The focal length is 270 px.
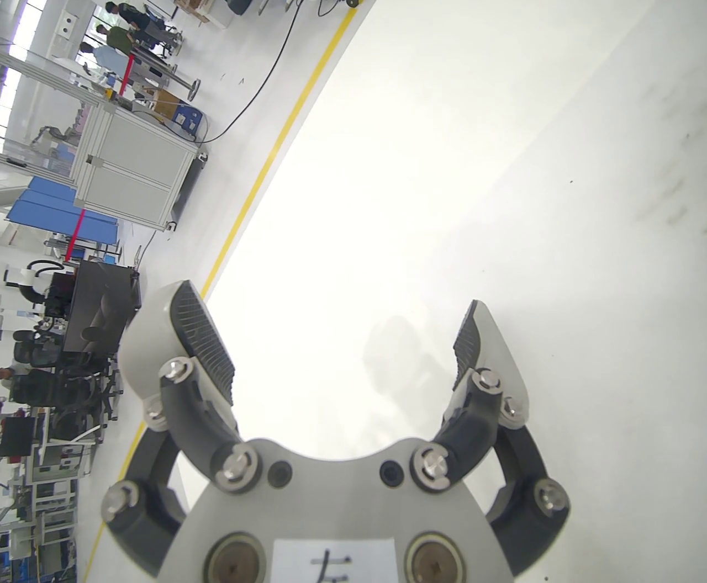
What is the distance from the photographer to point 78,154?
6.549ft

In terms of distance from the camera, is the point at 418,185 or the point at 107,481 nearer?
the point at 418,185

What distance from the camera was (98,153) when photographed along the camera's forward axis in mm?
2063

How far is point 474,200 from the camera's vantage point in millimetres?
175

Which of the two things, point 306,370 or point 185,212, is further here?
point 185,212

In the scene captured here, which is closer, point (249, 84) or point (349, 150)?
point (349, 150)

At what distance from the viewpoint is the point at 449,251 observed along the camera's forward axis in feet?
0.594

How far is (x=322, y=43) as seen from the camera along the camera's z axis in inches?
61.11

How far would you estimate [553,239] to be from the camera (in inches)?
5.65

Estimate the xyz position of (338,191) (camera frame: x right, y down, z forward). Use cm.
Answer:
(-0.5, -9.9, 26.1)

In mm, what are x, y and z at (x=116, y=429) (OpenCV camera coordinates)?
(-2831, 1708, 3091)

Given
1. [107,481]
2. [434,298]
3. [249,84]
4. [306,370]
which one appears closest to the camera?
[434,298]

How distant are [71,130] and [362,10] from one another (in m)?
2.509

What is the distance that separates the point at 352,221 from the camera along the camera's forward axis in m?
0.243

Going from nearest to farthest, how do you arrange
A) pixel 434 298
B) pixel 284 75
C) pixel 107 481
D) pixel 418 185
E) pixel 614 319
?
pixel 614 319 → pixel 434 298 → pixel 418 185 → pixel 284 75 → pixel 107 481

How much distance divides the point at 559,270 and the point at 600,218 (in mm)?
33

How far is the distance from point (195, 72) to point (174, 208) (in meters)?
2.455

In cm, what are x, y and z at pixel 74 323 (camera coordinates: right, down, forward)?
(-304.7, 35.5, 280.5)

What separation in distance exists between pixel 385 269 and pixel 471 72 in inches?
6.38

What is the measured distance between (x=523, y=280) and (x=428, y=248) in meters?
0.064

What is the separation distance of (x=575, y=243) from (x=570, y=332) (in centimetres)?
4.8

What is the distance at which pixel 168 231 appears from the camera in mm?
2922

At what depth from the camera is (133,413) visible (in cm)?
275.1
